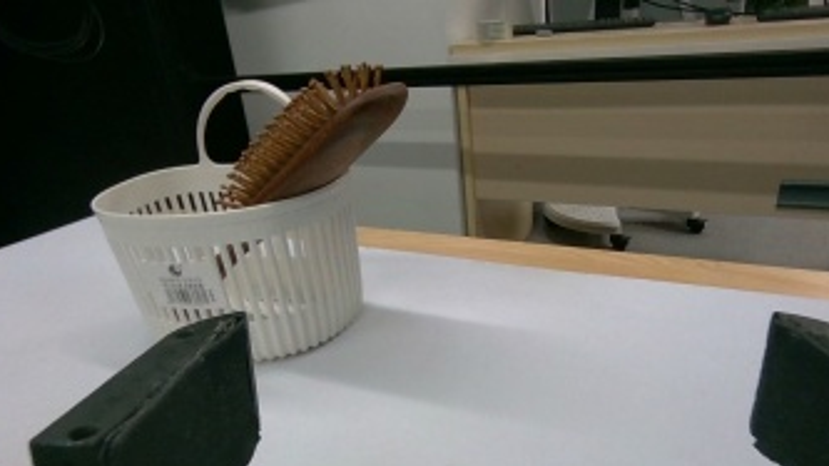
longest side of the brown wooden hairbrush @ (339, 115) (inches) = 4
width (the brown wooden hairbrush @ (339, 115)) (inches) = 2
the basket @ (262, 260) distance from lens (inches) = 12
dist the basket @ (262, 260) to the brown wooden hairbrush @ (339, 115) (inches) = 4
